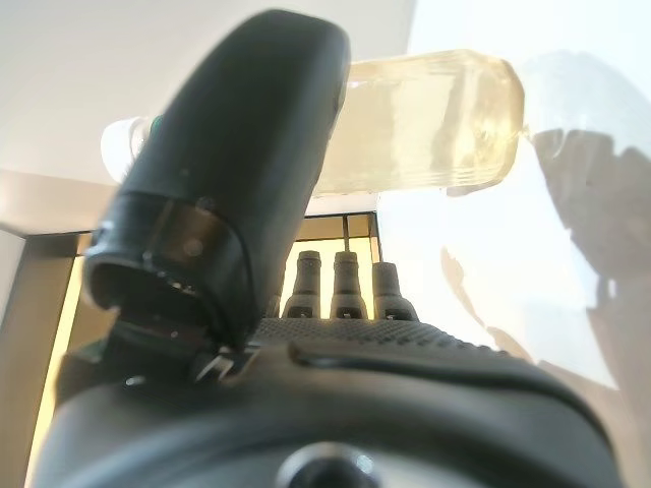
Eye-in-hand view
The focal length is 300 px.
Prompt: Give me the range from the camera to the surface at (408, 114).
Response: Maybe 11.8 centimetres.

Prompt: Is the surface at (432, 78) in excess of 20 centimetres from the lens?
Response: No.

